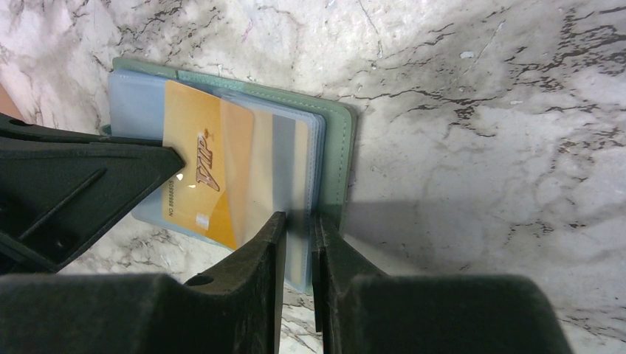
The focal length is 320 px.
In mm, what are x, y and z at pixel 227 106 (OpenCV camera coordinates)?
(-40, -33, 147)

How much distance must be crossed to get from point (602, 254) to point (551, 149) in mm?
37

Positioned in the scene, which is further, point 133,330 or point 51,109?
point 51,109

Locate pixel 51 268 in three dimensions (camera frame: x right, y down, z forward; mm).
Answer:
(-131, 45, 157)

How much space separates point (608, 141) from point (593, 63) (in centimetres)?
2.2

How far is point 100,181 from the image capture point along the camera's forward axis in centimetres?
16.0

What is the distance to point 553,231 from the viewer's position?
10.4 centimetres

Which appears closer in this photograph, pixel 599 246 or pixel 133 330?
pixel 133 330

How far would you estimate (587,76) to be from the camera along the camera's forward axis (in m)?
0.086

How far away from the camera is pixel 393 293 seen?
0.107 feet

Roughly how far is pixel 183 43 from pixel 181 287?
0.160m

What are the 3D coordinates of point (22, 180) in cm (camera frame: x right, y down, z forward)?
(-13.8, 0.1, 14.8)

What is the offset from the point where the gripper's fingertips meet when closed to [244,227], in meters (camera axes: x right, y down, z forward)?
(-0.030, 0.007, 0.019)

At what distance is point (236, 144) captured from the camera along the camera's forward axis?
0.496ft

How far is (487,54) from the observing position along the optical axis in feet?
0.315

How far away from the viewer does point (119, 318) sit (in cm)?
3.1

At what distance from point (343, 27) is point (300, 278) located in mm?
120

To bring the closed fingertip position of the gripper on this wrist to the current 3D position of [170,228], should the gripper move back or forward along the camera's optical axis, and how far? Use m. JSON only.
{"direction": "forward", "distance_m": 0.041}

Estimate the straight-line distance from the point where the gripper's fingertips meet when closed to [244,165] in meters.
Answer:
0.037

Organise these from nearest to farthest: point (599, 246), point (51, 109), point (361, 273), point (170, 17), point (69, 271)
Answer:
point (361, 273) → point (599, 246) → point (170, 17) → point (51, 109) → point (69, 271)

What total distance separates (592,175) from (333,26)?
0.097 metres

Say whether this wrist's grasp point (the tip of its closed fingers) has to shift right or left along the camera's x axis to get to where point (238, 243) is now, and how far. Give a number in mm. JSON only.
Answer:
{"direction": "left", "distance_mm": 35}

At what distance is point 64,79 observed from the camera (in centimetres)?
24.3

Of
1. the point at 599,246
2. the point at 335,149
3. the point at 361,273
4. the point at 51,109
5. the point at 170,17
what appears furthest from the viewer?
the point at 51,109

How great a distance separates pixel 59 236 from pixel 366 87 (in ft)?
0.544

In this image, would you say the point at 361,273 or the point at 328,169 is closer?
the point at 361,273

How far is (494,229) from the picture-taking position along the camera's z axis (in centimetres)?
11.3
